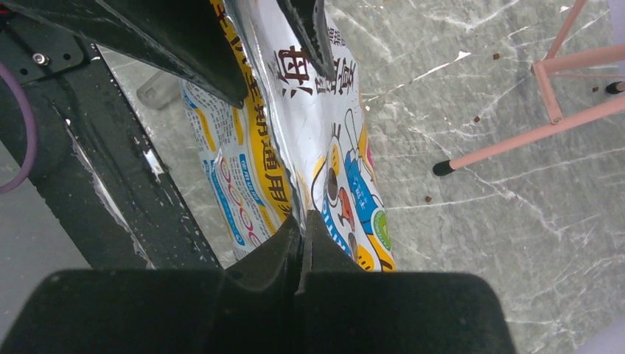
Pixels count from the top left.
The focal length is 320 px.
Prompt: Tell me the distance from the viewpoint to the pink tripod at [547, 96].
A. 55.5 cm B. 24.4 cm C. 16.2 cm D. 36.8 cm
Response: D

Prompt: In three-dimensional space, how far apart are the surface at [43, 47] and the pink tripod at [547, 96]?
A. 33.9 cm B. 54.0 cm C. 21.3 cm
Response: B

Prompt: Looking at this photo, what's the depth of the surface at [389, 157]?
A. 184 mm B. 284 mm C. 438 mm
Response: C

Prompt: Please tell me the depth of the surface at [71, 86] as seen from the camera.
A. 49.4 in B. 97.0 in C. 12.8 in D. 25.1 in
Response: C

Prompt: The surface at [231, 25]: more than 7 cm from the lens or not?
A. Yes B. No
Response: A

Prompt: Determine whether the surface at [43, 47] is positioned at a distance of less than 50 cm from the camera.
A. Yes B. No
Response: A

